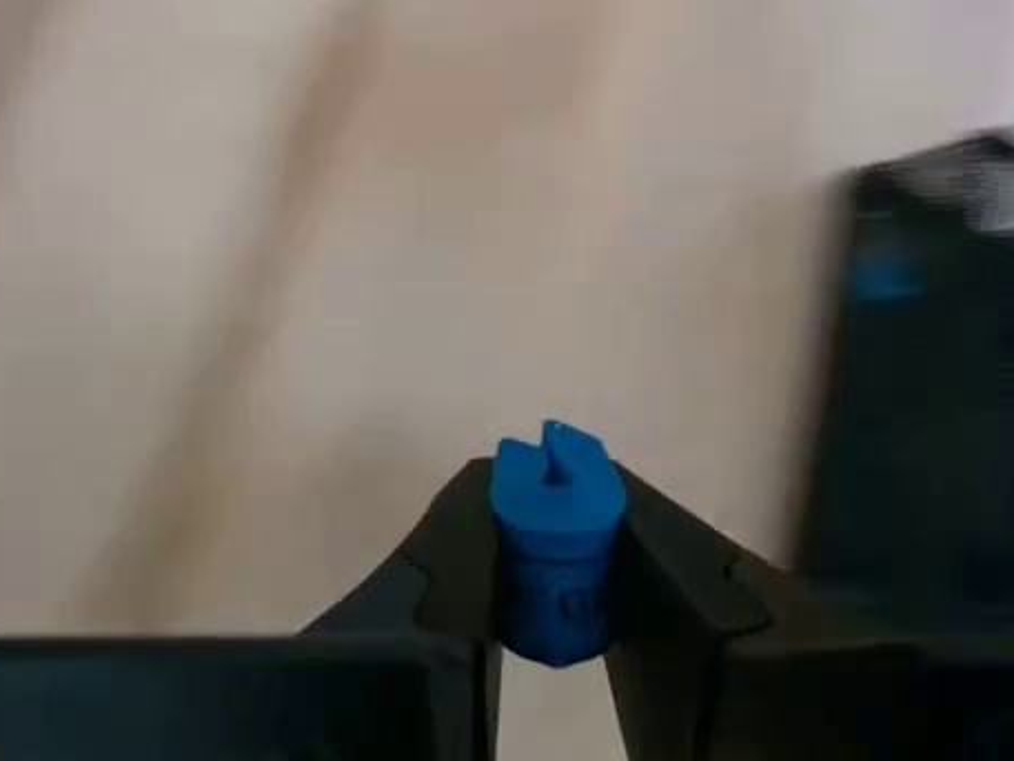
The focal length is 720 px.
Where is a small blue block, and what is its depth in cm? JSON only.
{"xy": [549, 544], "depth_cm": 7.7}
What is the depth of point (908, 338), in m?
0.18
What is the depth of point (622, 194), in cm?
15.8
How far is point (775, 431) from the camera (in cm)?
17.4
